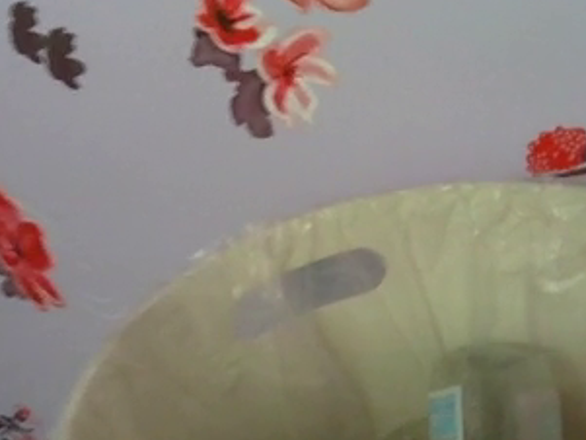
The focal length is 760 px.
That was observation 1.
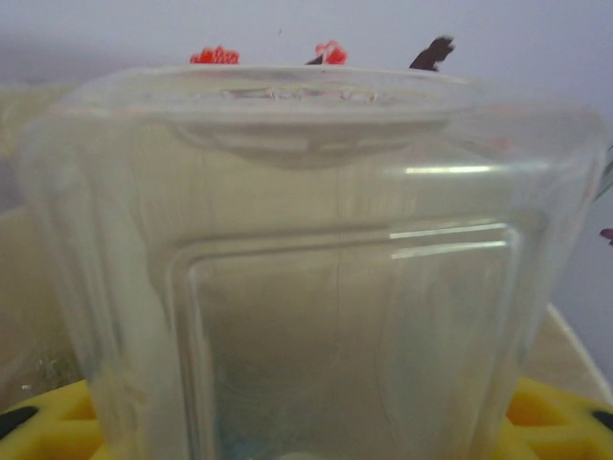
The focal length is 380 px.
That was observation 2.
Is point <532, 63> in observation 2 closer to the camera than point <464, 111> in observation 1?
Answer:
yes
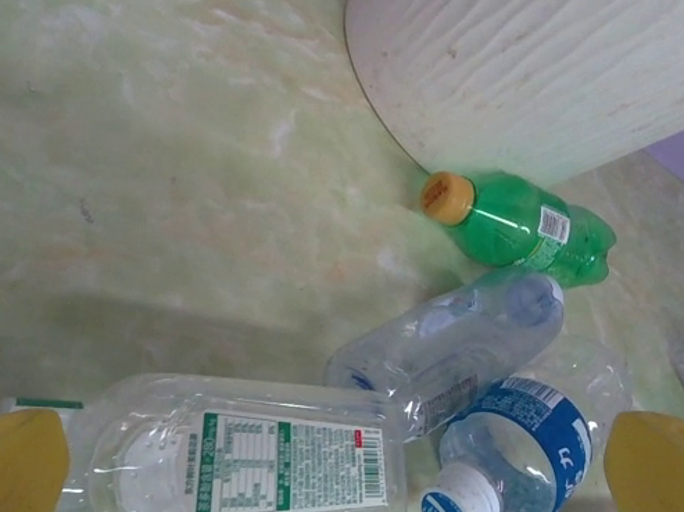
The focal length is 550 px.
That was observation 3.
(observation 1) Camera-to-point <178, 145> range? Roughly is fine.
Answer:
approximately 488 millimeters
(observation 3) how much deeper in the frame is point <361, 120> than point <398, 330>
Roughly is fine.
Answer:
approximately 110 millimeters
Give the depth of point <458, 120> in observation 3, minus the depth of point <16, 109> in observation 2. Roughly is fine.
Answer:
192 millimeters
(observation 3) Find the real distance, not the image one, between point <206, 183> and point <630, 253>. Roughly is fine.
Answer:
approximately 451 millimeters
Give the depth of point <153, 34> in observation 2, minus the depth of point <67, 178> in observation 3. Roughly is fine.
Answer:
-33 millimeters
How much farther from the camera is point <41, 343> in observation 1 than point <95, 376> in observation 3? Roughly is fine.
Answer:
454 millimeters
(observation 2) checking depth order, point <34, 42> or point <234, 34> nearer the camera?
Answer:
point <34, 42>
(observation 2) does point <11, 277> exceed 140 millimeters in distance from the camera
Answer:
yes
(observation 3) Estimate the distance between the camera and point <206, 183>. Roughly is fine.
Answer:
approximately 269 millimeters
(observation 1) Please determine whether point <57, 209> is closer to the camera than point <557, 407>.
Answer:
no
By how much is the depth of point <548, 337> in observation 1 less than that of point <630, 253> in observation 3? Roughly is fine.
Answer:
154 millimeters
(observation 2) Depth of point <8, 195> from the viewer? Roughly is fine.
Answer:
approximately 158 millimeters
